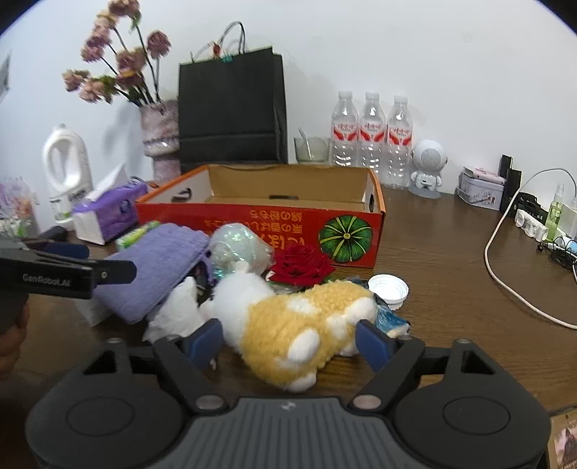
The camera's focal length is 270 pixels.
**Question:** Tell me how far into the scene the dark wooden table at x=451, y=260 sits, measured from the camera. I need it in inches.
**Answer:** The dark wooden table at x=451, y=260 sits 12.6 in from the camera.

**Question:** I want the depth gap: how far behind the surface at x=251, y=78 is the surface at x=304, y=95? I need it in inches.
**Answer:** The front-to-back separation from the surface at x=251, y=78 back to the surface at x=304, y=95 is 3.5 in.

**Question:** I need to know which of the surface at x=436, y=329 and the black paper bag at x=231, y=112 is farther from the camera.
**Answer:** Between the black paper bag at x=231, y=112 and the surface at x=436, y=329, the one that lies farther from the camera is the black paper bag at x=231, y=112.

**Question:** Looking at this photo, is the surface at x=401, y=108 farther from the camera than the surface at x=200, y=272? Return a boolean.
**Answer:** true

